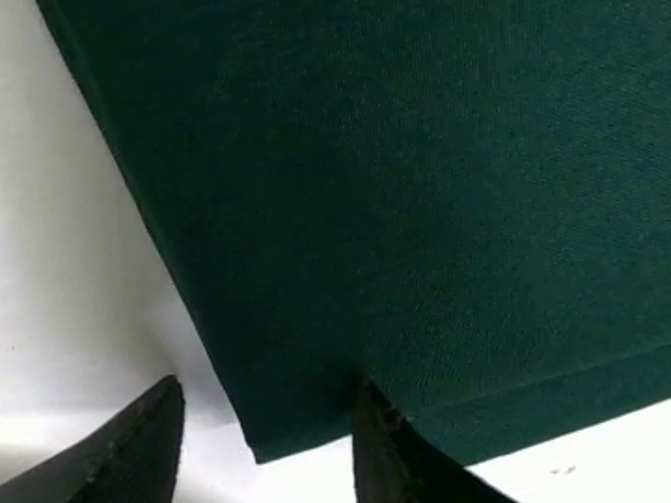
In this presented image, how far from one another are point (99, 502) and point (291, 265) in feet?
0.194

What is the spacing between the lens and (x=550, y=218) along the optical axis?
144mm

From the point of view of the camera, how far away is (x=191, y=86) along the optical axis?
108mm

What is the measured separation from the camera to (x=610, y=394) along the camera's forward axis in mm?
186

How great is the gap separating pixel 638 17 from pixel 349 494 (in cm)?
13.0

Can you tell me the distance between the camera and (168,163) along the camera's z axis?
11.4cm

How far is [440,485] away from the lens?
0.089 m

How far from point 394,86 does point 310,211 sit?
0.082 ft

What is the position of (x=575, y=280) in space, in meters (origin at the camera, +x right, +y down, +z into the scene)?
(0.050, 0.006, 0.156)

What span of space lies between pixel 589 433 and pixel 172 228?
0.137 m

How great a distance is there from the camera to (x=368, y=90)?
0.383 feet

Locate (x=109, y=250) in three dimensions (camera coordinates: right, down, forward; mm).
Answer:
(-38, 0, 122)

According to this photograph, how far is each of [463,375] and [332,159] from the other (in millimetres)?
67

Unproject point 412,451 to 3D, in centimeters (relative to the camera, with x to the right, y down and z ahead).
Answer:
(1.1, 2.8, 10.2)

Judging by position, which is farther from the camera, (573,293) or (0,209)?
(573,293)

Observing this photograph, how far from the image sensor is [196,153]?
0.115 metres

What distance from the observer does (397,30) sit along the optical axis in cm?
11.2

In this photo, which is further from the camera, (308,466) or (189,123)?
(308,466)

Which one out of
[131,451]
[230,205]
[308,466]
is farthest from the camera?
[308,466]

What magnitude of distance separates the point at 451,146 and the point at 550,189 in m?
0.024

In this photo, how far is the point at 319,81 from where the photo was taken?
0.113 metres

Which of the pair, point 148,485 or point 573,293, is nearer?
point 148,485

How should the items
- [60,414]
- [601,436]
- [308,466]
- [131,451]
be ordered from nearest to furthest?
[131,451]
[60,414]
[308,466]
[601,436]
